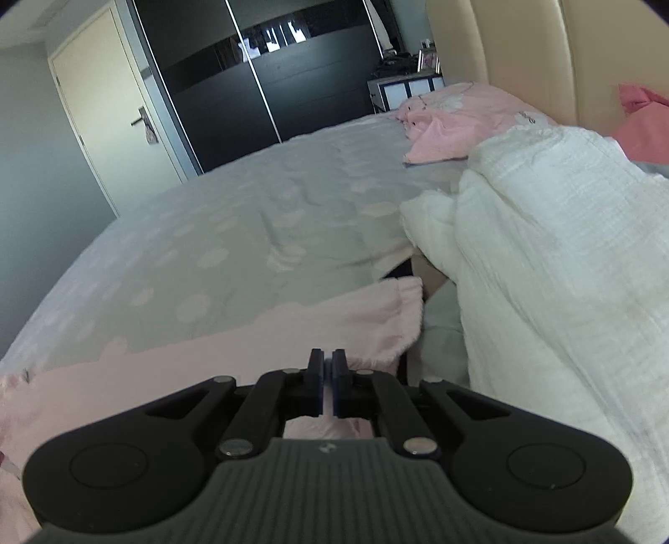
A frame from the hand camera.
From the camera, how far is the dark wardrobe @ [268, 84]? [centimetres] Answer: 192.4 cm
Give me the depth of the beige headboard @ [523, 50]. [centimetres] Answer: 57.5 cm
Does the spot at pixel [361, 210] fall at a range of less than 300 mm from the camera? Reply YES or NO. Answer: NO
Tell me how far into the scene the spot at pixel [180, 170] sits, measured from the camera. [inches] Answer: 87.9 in
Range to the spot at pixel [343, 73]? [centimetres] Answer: 188.7 cm
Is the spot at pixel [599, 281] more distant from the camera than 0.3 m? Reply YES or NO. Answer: NO
